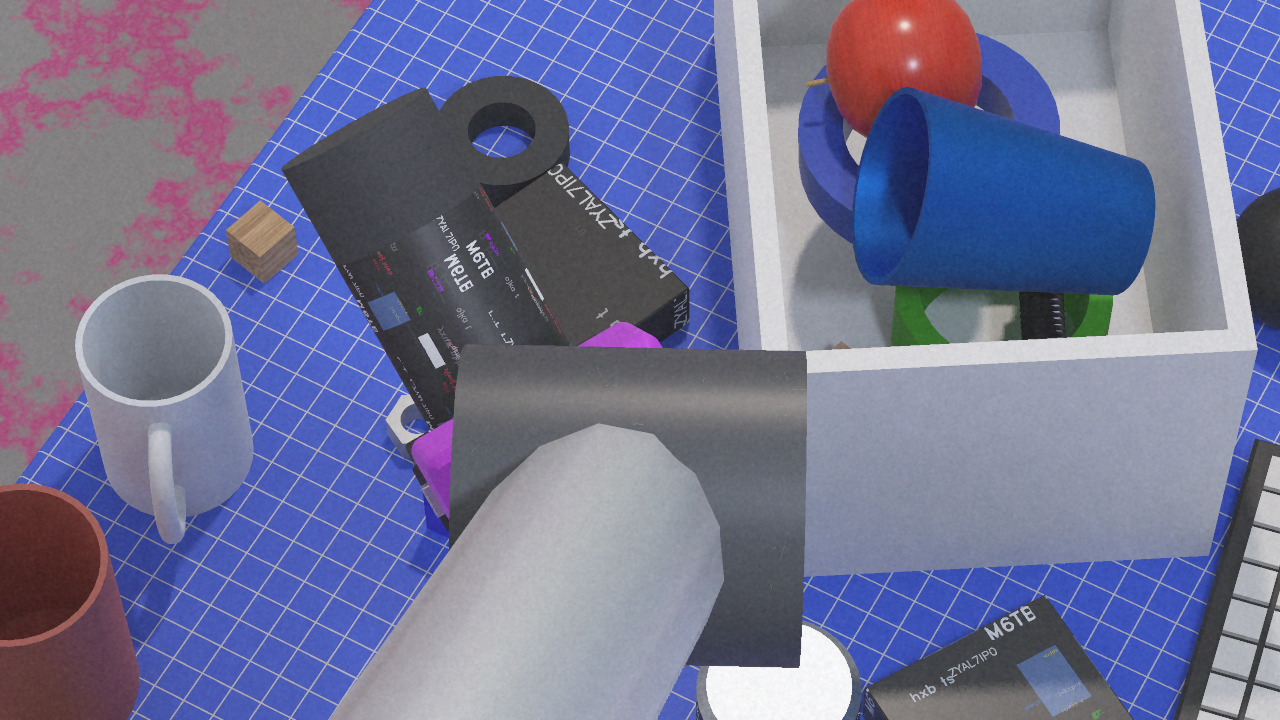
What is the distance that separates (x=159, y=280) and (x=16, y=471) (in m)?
0.838

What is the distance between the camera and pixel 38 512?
1601 mm

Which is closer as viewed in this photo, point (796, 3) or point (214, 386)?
point (214, 386)

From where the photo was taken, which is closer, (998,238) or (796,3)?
(998,238)

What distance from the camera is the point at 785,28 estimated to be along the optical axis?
182.3cm

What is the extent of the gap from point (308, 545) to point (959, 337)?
312 millimetres

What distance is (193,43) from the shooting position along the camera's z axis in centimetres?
264.7

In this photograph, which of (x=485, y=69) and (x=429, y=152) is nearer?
(x=429, y=152)

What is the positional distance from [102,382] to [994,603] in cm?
40.5

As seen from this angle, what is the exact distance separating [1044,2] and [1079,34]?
0.100 ft

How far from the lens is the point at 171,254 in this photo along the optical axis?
2.553 m

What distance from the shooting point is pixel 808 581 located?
5.515ft

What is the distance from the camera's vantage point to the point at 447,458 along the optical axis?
4.066ft

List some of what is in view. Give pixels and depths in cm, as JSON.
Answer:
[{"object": "cup", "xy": [994, 204], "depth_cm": 157.7}]

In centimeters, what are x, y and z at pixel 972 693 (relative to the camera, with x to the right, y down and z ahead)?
(14.1, 14.2, 162.0)

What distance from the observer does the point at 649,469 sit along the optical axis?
3.499ft

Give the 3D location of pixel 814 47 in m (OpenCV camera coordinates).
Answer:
(0.084, -0.150, 1.833)

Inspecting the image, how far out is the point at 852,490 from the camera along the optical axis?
1620 millimetres
